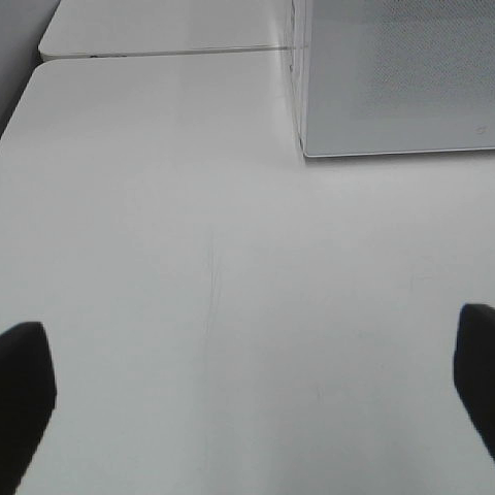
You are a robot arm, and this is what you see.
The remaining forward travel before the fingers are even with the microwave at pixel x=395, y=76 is 373 millimeters.
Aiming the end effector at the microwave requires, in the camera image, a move up.
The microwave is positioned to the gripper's right.
